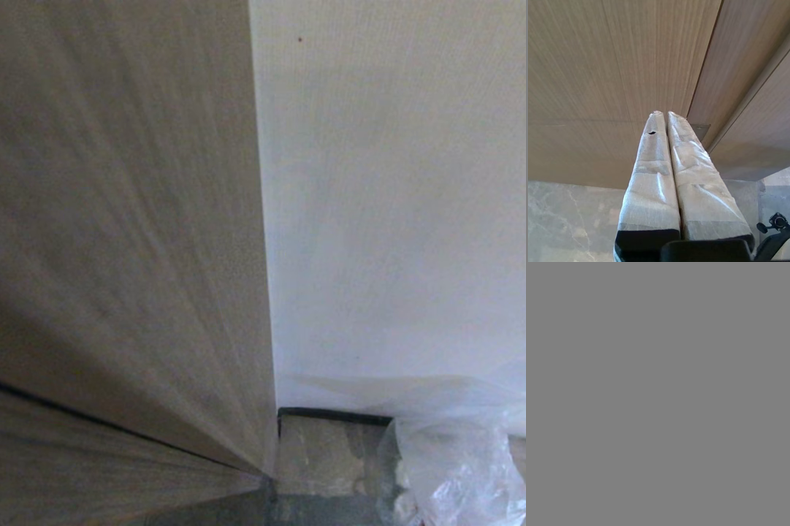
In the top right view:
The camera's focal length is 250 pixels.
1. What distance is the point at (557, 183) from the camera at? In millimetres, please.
Close to 691 mm.
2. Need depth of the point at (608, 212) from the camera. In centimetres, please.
Around 67.2 cm.
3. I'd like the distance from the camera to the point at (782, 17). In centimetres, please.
Estimated at 19.2 cm.
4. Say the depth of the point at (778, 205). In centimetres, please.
About 68.0 cm from the camera.
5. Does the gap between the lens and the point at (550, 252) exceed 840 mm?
no
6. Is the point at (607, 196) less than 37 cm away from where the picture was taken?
no
